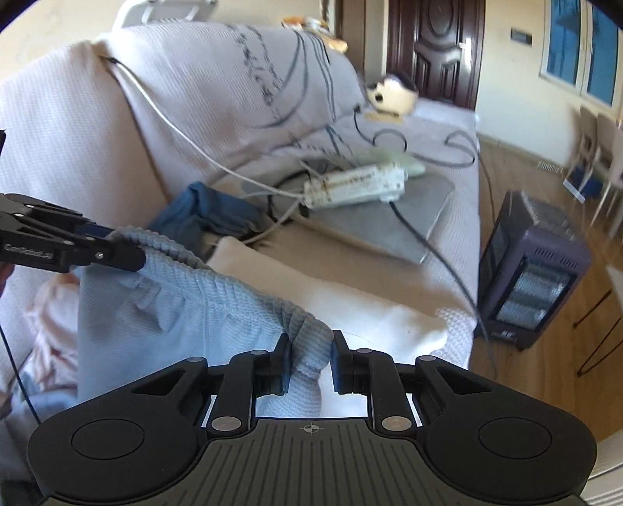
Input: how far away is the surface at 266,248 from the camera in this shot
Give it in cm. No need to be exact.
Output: 50 centimetres.
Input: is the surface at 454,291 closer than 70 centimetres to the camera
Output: Yep.
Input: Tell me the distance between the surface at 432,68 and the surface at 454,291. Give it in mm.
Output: 3138 millimetres.
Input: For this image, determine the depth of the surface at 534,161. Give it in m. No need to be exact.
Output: 2.24 metres.
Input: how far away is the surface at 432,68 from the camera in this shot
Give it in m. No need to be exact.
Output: 2.40 metres.
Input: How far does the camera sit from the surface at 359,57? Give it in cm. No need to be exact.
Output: 200 centimetres.
